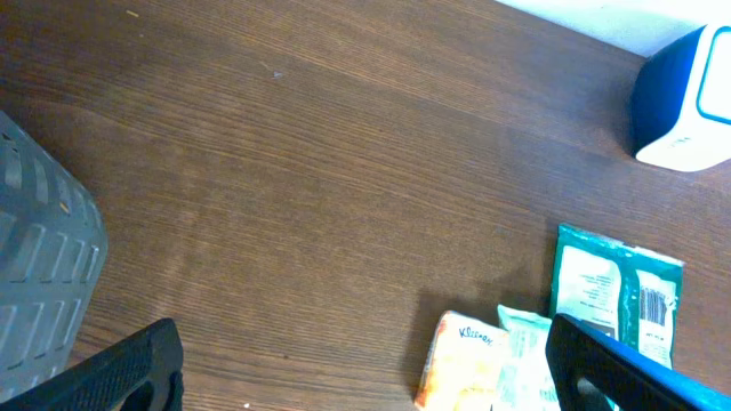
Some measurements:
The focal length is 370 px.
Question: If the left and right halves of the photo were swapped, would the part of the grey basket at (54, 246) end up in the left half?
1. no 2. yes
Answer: 1. no

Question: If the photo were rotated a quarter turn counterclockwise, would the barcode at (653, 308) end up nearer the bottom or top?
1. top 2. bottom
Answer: 1. top

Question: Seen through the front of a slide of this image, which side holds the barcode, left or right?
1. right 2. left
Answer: 1. right

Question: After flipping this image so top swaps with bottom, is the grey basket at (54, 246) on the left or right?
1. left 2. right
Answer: 1. left

